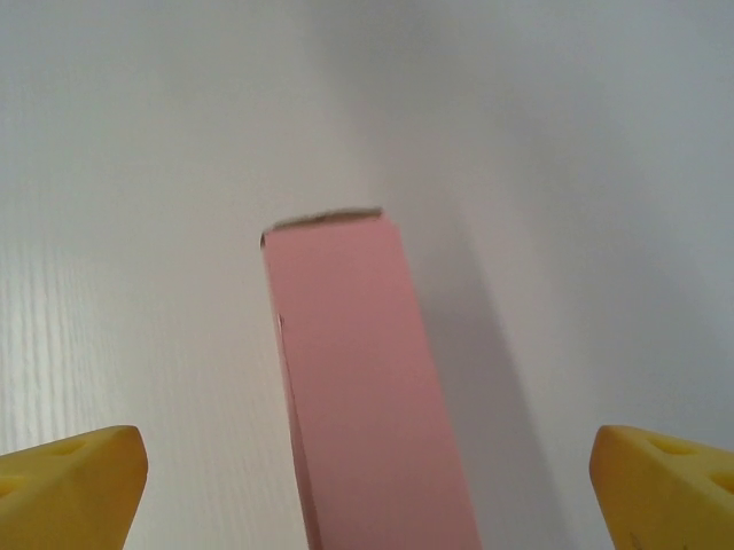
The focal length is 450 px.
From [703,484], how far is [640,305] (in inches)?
8.49

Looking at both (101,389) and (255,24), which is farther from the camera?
(255,24)

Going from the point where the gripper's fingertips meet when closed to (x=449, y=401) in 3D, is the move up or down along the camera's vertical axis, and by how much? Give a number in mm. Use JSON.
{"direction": "down", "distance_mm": 28}

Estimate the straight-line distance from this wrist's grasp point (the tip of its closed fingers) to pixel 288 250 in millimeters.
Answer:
60

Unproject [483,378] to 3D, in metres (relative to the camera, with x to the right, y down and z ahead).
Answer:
(0.059, 0.054, 0.230)

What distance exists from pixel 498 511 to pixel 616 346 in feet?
0.36

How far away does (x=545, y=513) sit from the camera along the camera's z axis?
0.21m

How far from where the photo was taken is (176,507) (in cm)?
19.2

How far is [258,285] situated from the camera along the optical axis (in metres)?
0.23

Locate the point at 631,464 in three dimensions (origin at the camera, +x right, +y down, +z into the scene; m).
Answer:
(0.048, 0.035, 0.081)

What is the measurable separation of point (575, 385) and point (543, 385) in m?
0.02

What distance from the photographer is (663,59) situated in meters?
0.32

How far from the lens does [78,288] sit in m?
0.21

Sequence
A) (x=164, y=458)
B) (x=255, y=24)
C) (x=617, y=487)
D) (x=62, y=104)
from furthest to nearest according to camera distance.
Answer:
1. (x=255, y=24)
2. (x=62, y=104)
3. (x=164, y=458)
4. (x=617, y=487)

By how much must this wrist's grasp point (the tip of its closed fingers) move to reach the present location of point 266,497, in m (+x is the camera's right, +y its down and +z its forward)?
(-0.047, 0.064, 0.105)

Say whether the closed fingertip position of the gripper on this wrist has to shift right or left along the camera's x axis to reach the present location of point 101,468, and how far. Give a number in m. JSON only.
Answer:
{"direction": "left", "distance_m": 0.048}

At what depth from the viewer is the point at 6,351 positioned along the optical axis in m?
0.20

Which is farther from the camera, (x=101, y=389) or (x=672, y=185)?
(x=672, y=185)

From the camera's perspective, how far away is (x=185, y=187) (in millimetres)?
239

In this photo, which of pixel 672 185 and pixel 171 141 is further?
pixel 672 185

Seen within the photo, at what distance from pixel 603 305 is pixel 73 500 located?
0.26 meters

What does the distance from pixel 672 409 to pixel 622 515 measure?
0.636ft

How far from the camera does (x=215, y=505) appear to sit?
194mm

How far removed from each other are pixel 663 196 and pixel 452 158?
0.14 m

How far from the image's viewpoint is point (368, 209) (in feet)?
0.81

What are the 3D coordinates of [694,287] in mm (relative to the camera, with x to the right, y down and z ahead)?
(193, 8, 264)

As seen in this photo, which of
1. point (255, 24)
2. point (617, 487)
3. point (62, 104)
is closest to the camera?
point (617, 487)
